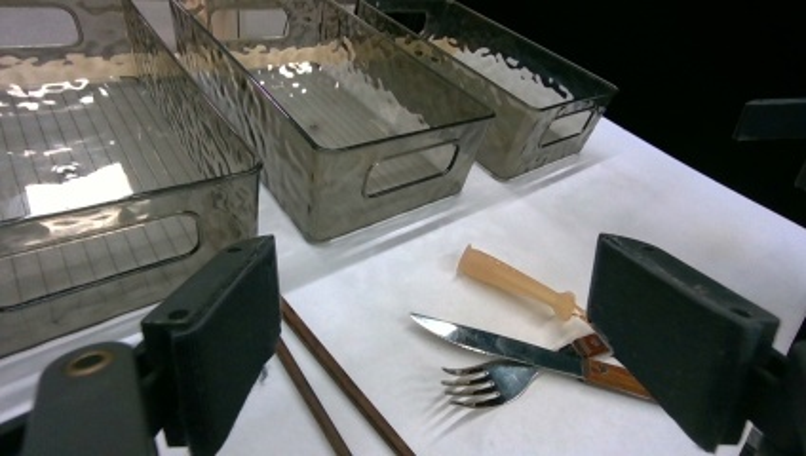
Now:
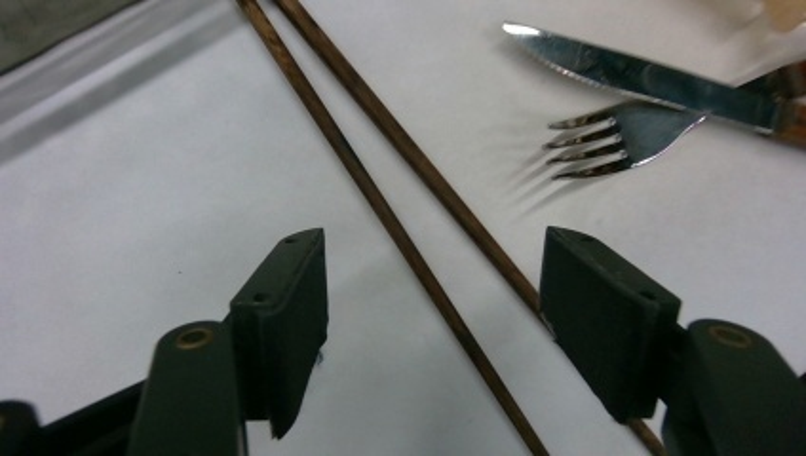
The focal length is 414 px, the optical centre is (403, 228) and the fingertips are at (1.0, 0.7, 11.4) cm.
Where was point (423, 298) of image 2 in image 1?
out of view
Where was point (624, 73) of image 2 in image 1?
[486, 342]
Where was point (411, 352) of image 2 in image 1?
out of view
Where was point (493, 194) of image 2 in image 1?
[413, 423]
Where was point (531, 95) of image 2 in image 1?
[432, 357]
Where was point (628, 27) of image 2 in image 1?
[484, 318]
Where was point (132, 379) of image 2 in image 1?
out of view
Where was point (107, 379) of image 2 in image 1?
out of view
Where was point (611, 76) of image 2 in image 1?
[478, 344]
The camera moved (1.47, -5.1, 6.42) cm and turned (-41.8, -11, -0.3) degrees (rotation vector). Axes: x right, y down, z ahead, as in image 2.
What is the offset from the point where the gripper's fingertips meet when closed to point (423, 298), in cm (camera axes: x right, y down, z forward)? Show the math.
Same point in image 1: out of view, so can't triangulate
Depth by eye ≈ 14.8 cm
Right of the camera = (x − centre x) × depth ÷ focal length = (423 − 403) × 14.8 ÷ 414 = 0.7 cm
Down from the camera = (y − centre y) × depth ÷ focal length = (298 − 228) × 14.8 ÷ 414 = 2.5 cm
From the fingertips = (right, down, depth) − fingertips = (0.7, 2.5, 14.8) − (1.0, 0.7, 11.4) = (-0.3, 1.8, 3.4) cm
Would the fingertips close on that exact spot? no
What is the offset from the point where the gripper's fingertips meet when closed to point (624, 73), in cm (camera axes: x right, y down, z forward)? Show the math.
Same point in image 1: (486, 342)
Lens distortion: small
Without the rotation = (486, 342) rotated by (41.8, 11, 0.3) degrees = (587, 19)
Shift in y = 19 − 73 = -54 px
Pixels from centre = 19 − 228 = -209 px
Depth = (focal length × move down − pixels from centre × move ahead) ÷ shift = (414 × (-5.1) − (-209) × 6.42) ÷ (-54) = (-2111.4 − (-1341.78)) ÷ (-54) = -769.62 ÷ (-54) = 14.3 cm
Right of the camera = (x − centre x) × depth ÷ focal length = (624 − 403) × 14.3 ÷ 414 = 7.6 cm
Down from the camera = (y − centre y) × depth ÷ focal length = (73 − 228) × 14.3 ÷ 414 = -5.4 cm
From the fingertips = (right, down, depth) − fingertips = (7.6, -5.4, 14.3) − (1.0, 0.7, 11.4) = (6.6, -6.1, 2.9) cm
Would the fingertips close on that exact spot? no
